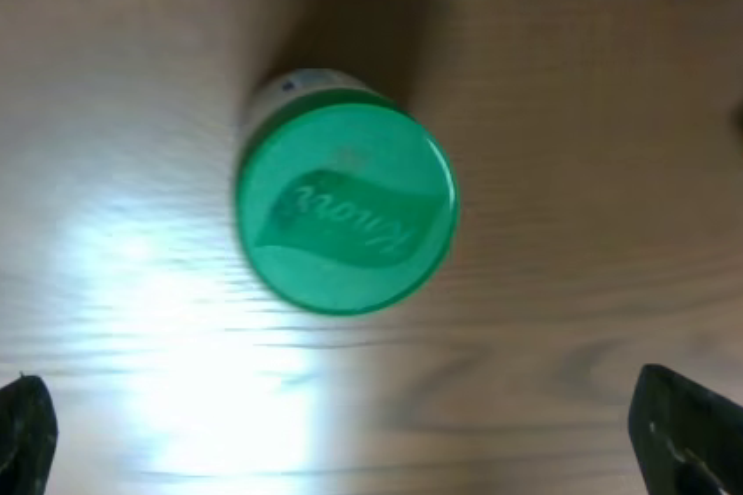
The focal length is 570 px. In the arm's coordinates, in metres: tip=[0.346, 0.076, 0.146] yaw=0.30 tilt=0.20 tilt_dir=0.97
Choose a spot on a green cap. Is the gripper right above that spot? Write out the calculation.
Green cap: at (346, 190)
Going straight down, the gripper lands at: (293, 261)
Error right in the image ≈ 0.016 m
Error up in the image ≈ 0.020 m
Image right, in the arm's axes = (cos(yaw), sin(yaw)) = (cos(0.30), sin(0.30)) = (0.955, 0.296)
Image up, in the arm's axes = (-sin(yaw), cos(yaw)) = (-0.296, 0.955)
Move = error right × image right + error up × image up = 0.016 × (0.955, 0.296) + 0.020 × (-0.296, 0.955) = (0.009, 0.024) m
New position = tip + move = (0.346, 0.076) + (0.009, 0.024) = (0.355, 0.100) m
Distance to move = √(0.009² + 0.024²) = 0.026 m
Lined up (within 0.02 m)? 0.026 ≥ 0.02, so no
